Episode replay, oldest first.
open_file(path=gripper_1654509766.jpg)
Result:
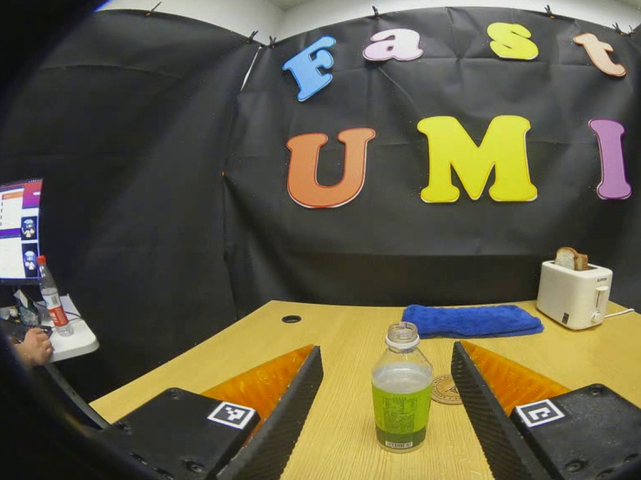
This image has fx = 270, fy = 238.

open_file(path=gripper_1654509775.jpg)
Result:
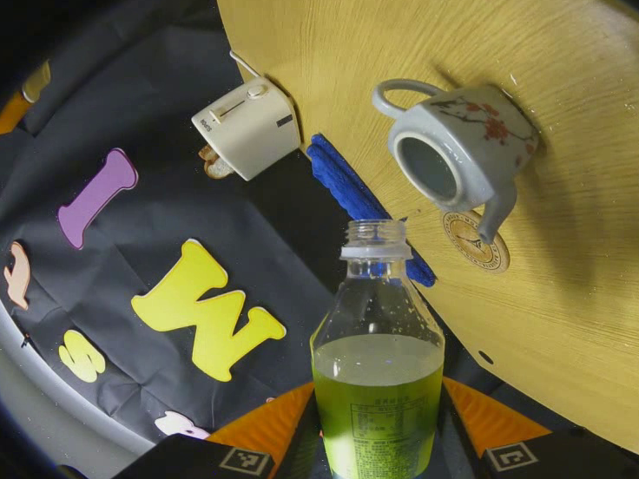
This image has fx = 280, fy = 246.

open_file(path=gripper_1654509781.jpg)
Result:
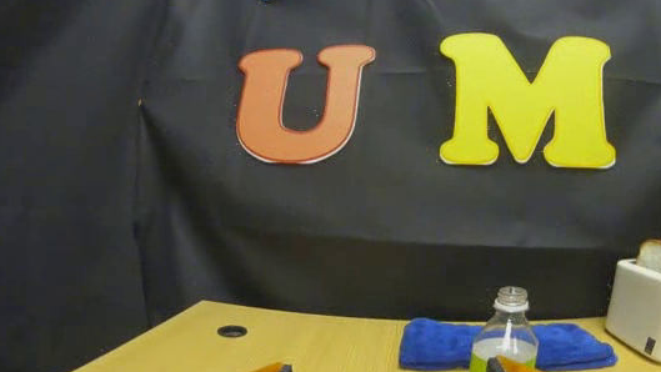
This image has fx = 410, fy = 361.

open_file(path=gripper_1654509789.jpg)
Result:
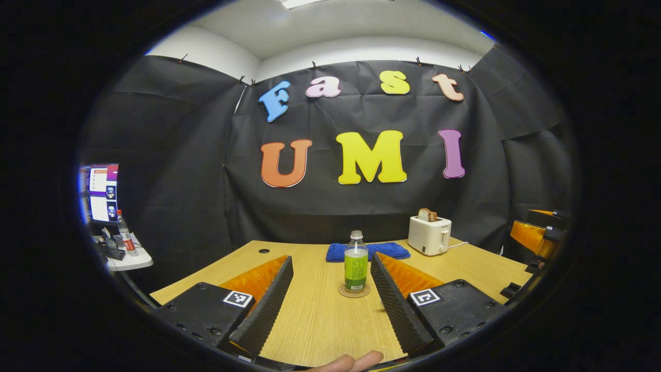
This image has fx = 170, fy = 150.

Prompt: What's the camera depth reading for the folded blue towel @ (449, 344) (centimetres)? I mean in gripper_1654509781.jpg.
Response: 51.0 cm

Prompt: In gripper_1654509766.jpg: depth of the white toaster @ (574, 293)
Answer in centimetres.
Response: 34.9 cm

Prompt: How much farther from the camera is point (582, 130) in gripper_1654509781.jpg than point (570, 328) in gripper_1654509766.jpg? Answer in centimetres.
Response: 24.8 cm

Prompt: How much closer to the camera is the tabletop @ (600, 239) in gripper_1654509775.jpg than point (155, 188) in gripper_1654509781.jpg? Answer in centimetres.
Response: 72.9 cm

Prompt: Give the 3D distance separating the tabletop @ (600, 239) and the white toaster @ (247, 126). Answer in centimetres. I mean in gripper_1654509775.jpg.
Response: 41.9 cm

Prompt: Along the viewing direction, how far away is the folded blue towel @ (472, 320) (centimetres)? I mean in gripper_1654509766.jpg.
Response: 48.9 cm

